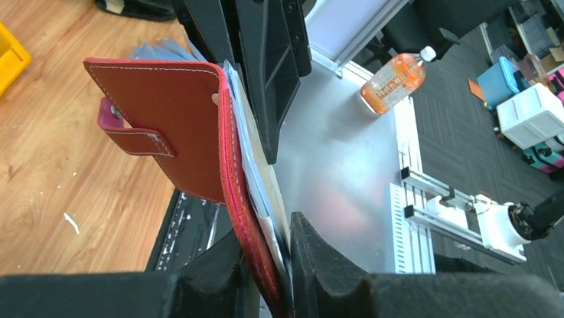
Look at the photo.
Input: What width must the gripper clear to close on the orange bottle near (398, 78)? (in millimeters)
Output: 90 mm
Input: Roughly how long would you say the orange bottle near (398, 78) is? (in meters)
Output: 0.202 m
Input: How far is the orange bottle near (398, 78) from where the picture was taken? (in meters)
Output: 0.798 m
